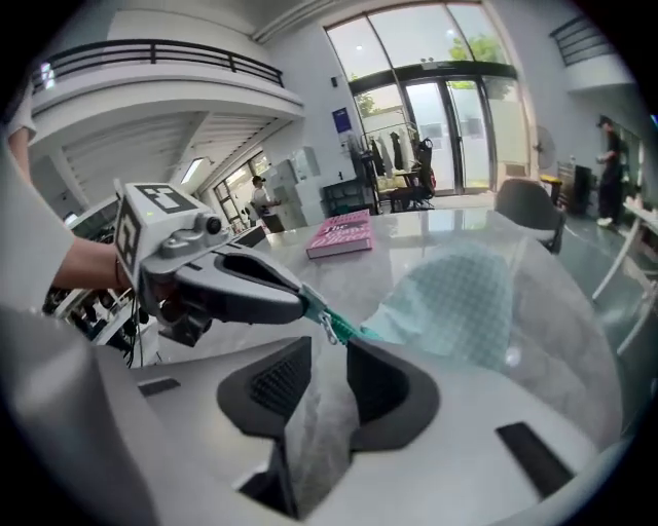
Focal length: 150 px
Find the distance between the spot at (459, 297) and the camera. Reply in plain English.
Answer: The camera is separated from the spot at (459, 297) by 12.1 cm.
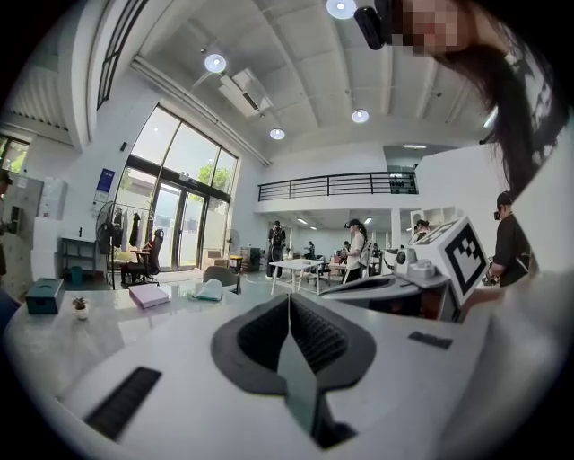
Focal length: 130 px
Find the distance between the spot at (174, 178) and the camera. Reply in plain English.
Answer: The camera is separated from the spot at (174, 178) by 292.1 cm.
